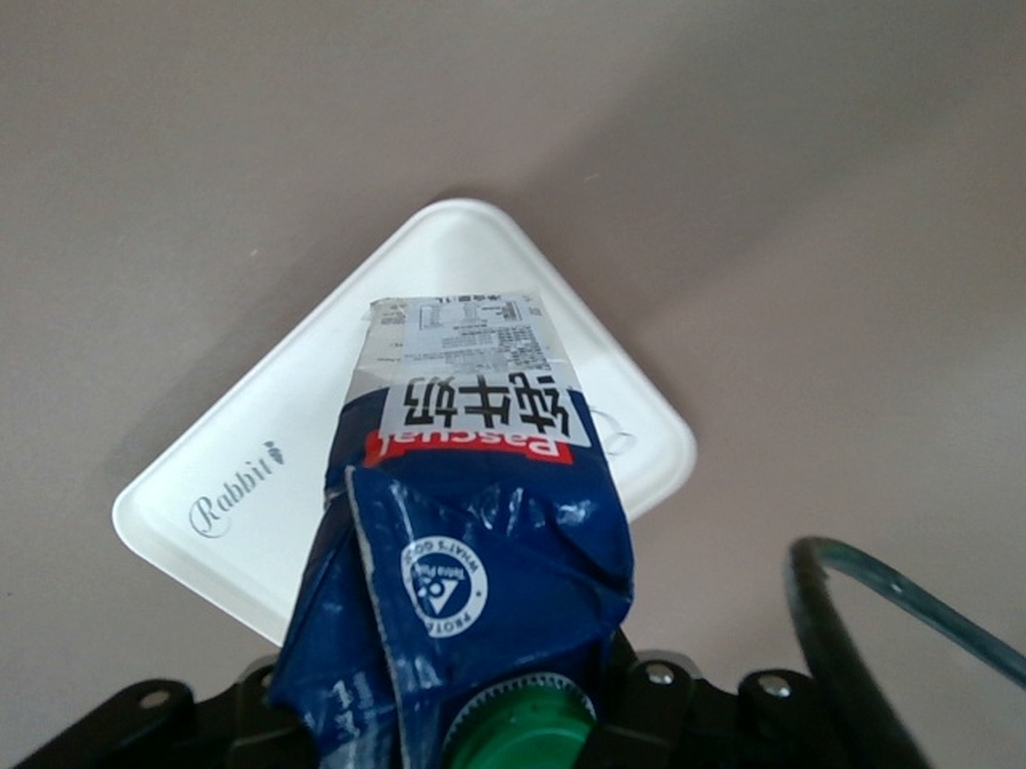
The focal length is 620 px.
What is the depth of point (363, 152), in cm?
29.5
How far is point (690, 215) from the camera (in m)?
0.316
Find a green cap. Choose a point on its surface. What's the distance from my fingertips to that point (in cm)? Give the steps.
Where the fingertips would meet: pixel (475, 612), depth ≈ 16.4 cm
Green cap: pixel (529, 724), depth ≈ 10.0 cm
Ahead = object depth - fingertip depth = 10.0 - 16.4 = -6.4 cm
Right of the fingertips ≈ 1.3 cm
Down from the fingertips ≈ -0.5 cm
Total distance = √(ahead² + right² + down²) = √((-6.4)² + 1.3² + (-0.5)²) = 6.5 cm
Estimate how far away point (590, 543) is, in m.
0.118
